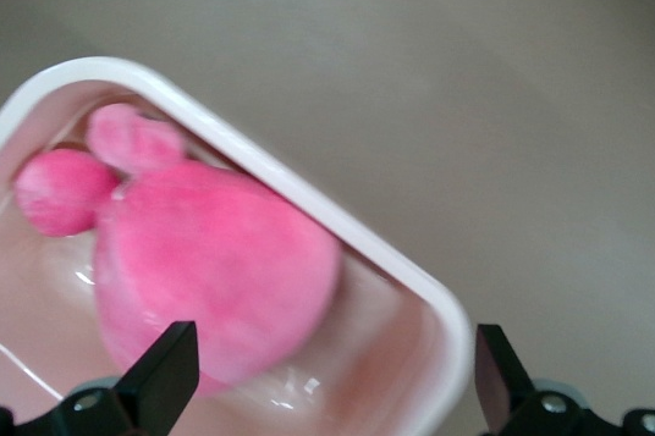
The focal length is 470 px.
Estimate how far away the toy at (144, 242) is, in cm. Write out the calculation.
Real span ~ 21.8 cm
Edge pixels: (29, 161), (296, 349)
Apparent span = sqrt((296 - 29)**2 + (349 - 161)**2) = 327 px
Distance = focal length * real span / apparent span = 470 * 21.8 / 327 = 31.3 cm
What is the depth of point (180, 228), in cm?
30.9
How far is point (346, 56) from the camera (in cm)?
43.0
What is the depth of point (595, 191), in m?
0.466
